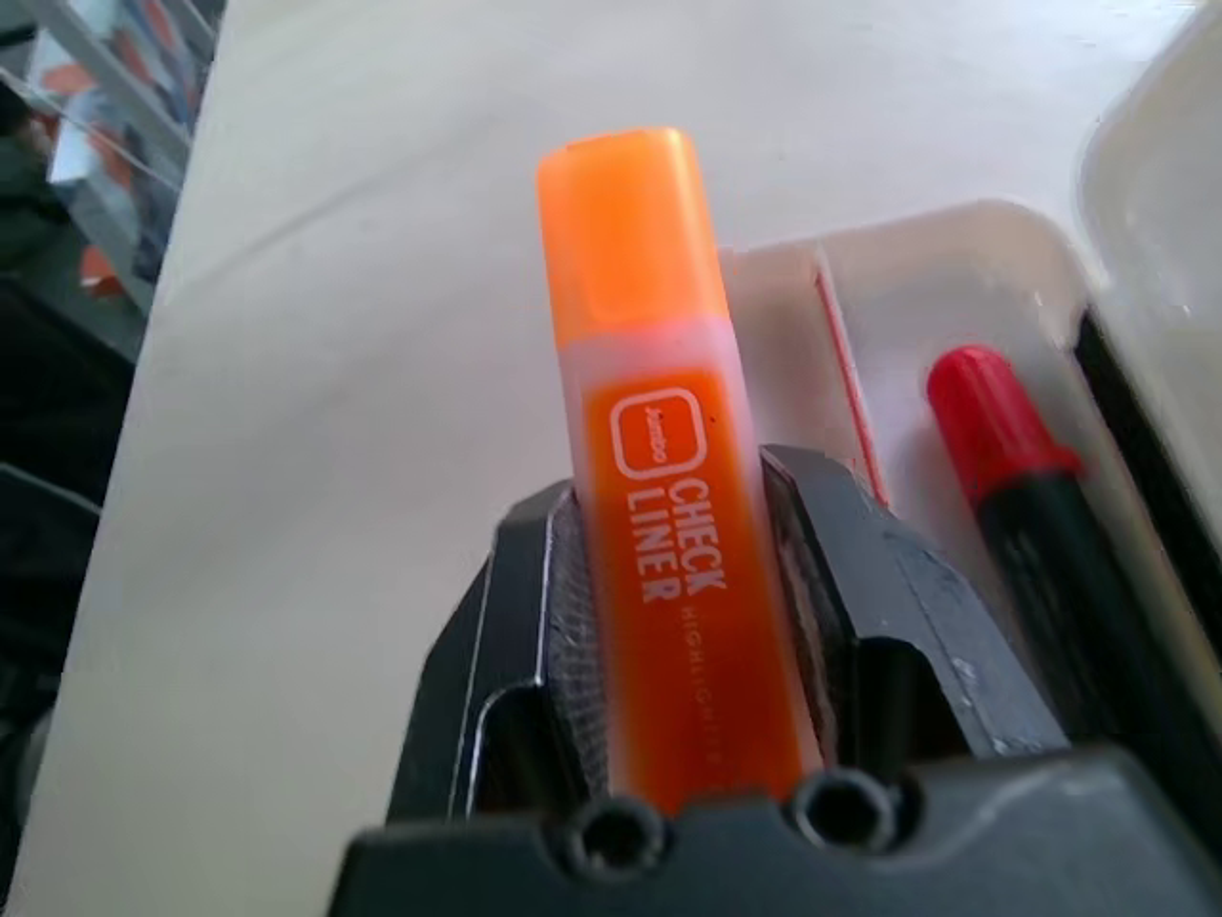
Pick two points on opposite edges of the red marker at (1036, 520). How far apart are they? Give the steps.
True size ≈ 7.8 cm
Edge pixels: (954, 350), (1169, 794)
Apparent size = sqrt((1169 - 954)^2 + (794 - 350)^2) = 493 px
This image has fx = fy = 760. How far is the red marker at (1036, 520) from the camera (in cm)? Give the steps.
Distance from the camera = focal length * true size / apparent size = 760 * 7.8 / 493 = 12.0 cm
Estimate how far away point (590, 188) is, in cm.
10.1
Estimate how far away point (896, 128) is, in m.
0.207
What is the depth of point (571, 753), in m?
0.068
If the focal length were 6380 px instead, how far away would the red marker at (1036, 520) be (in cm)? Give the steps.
Distance from the camera = focal length * true size / apparent size = 6380 * 7.8 / 493 = 100.9 cm
